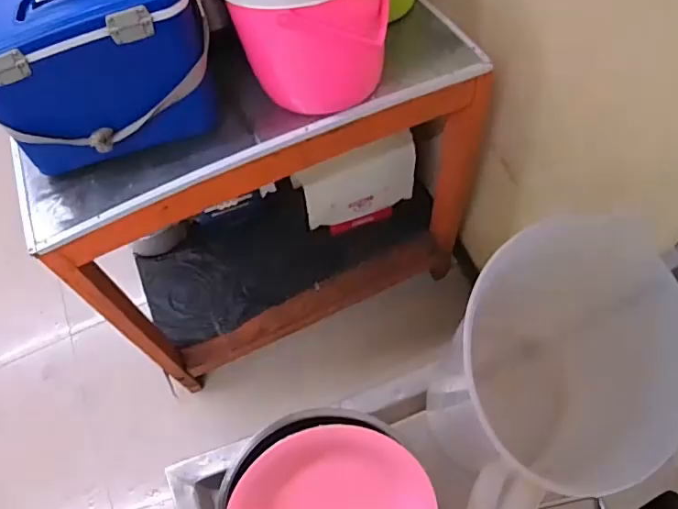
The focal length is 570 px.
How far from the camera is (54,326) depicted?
1685 mm

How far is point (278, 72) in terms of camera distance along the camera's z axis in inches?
30.83

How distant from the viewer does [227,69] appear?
90.2 cm

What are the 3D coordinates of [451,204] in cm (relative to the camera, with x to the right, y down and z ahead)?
(26.4, -11.8, 129.8)

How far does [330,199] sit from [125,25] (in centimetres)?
81.3

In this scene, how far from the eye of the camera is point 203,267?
154.1 cm

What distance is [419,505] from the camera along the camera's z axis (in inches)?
19.25

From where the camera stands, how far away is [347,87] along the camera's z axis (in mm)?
795

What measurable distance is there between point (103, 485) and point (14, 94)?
1179mm

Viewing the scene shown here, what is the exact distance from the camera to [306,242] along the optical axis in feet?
5.173

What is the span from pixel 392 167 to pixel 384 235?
280 mm

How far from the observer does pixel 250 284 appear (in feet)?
5.108

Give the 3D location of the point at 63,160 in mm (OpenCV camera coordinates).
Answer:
(-419, -157, 796)

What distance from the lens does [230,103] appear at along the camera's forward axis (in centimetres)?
89.7

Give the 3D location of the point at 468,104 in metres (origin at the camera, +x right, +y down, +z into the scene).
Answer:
(0.239, -0.270, 0.978)
